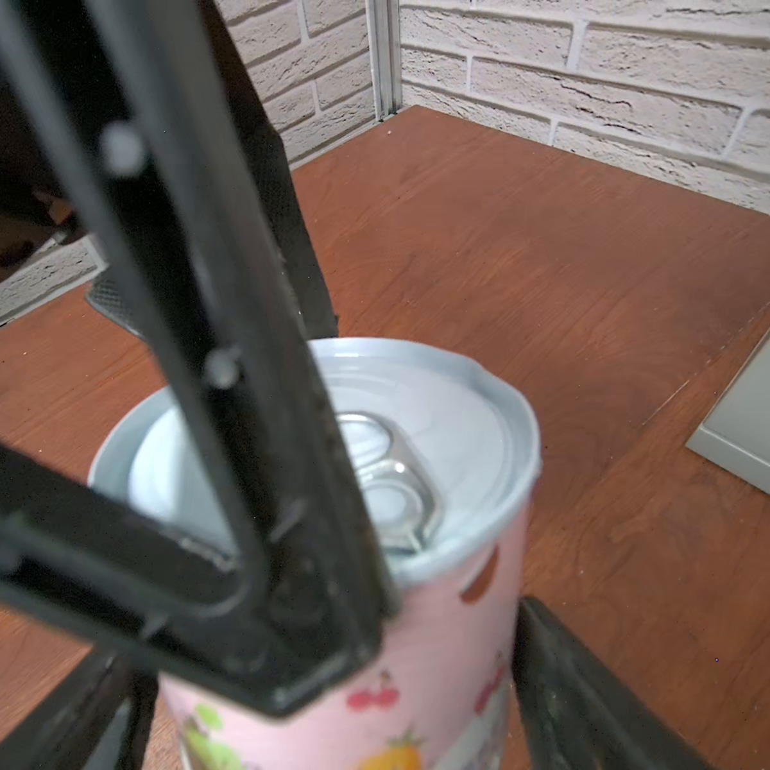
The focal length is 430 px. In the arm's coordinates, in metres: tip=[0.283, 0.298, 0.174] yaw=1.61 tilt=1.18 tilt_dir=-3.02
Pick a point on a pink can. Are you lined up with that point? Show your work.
Pink can: at (438, 428)
Spot straight below the gripper: (392, 705)
Offset right in the image ≈ 0.026 m
Offset up in the image ≈ 0.013 m
Image right, in the arm's axes = (cos(yaw), sin(yaw)) = (cos(1.61), sin(1.61)) = (-0.039, 0.999)
Image up, in the arm's axes = (-sin(yaw), cos(yaw)) = (-0.999, -0.039)
Move = offset right × image right + offset up × image up = 0.026 × (-0.039, 0.999) + 0.013 × (-0.999, -0.039) = (-0.014, 0.025) m
Goal = tip + move = (0.283, 0.298) + (-0.014, 0.025) = (0.269, 0.323) m
Distance to move = √((-0.014)² + 0.025²) = 0.029 m
Lined up (within 0.02 m)? 0.029 ≥ 0.02, so no
